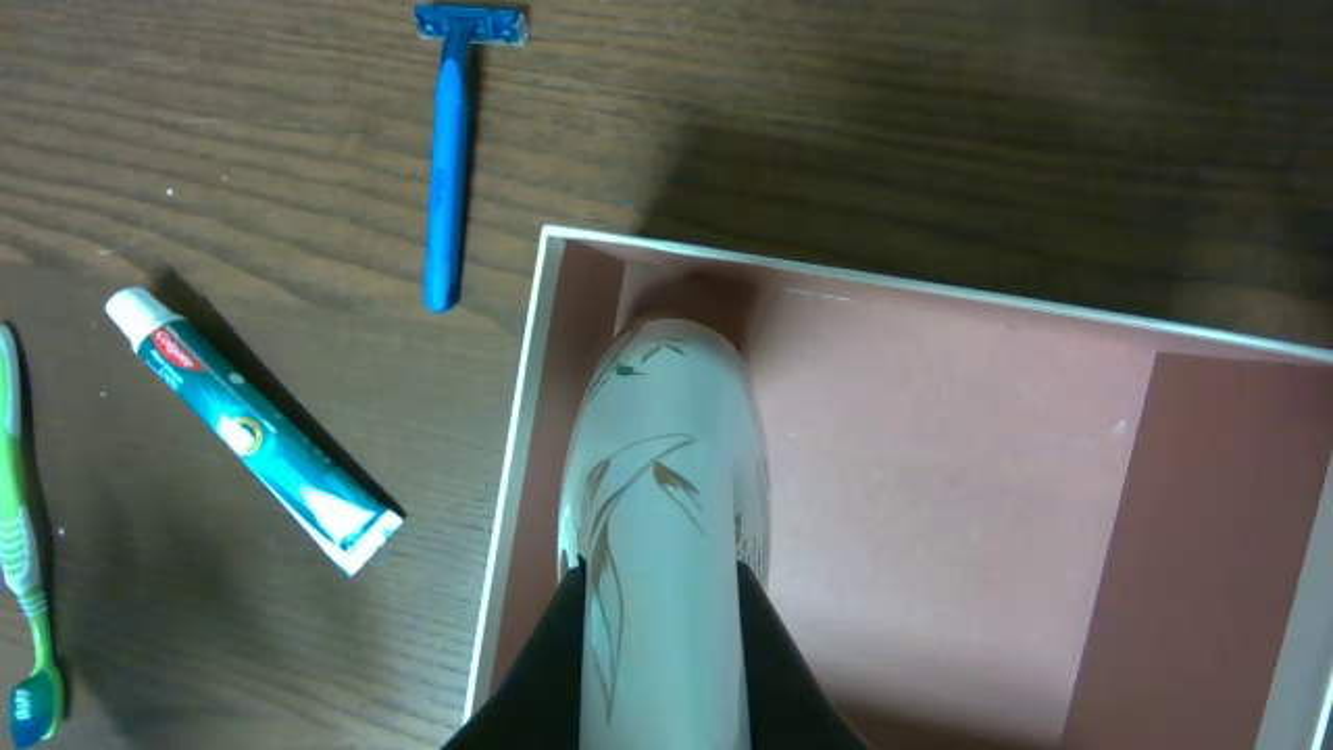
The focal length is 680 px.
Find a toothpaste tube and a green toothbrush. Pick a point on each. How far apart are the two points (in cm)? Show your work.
Toothpaste tube: pixel (321, 496), depth ≈ 26.7 cm
Green toothbrush: pixel (38, 694), depth ≈ 29.5 cm
Offset across the image ≈ 16.7 cm
Depth offset = 29.5 − 26.7 = 2.8 cm
Total distance = √(offset across the image² + depth offset²) = √(16.7² + 2.8²) = 16.9 cm
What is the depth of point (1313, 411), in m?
0.161
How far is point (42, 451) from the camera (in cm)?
30.1
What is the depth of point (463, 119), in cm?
24.6
